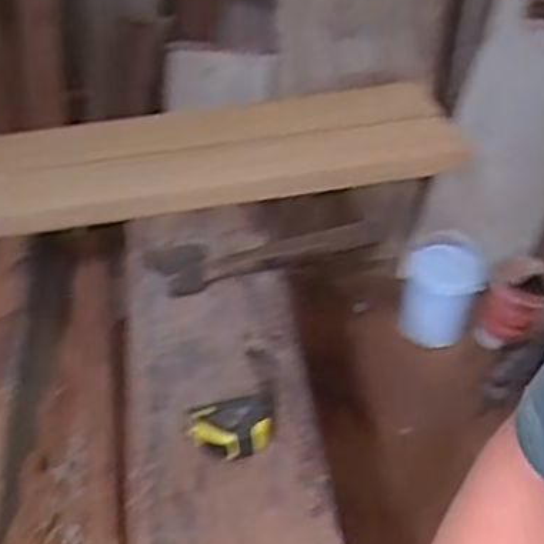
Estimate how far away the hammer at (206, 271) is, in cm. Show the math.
Edge pixels: (158, 274), (372, 231)
True size parallel to the image plane ≈ 30.6 cm
Size in pixels = √((372 − 158)² + (274 − 231)²) = 218 px
Focal length ≈ 850 px
Depth = focal length × true size / size in pixels = 850 × 30.6 / 218 = 119.3 cm
